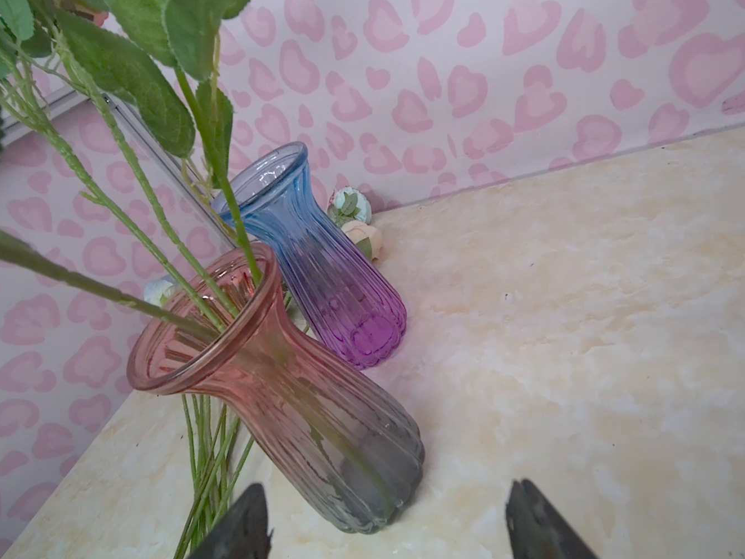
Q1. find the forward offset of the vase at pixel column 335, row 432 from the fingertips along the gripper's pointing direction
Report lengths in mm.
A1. 121 millimeters.

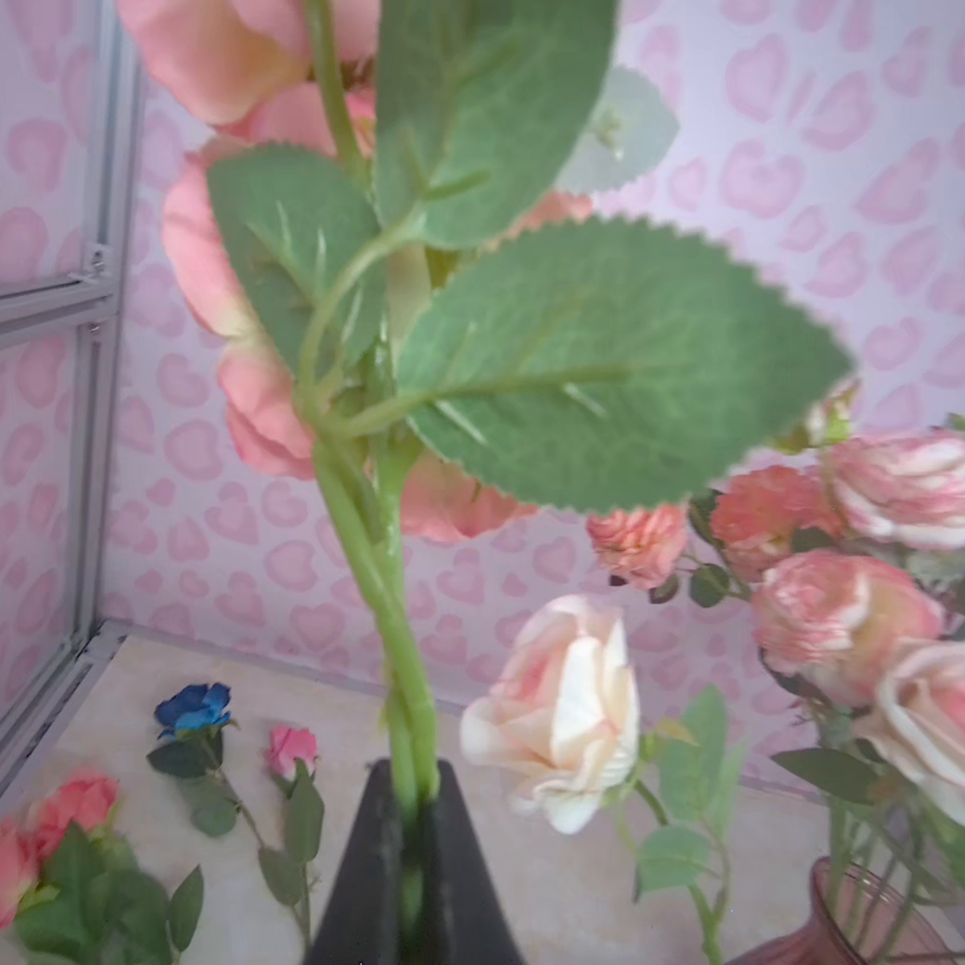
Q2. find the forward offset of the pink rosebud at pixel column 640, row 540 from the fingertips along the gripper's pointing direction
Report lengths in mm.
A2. 230 millimeters.

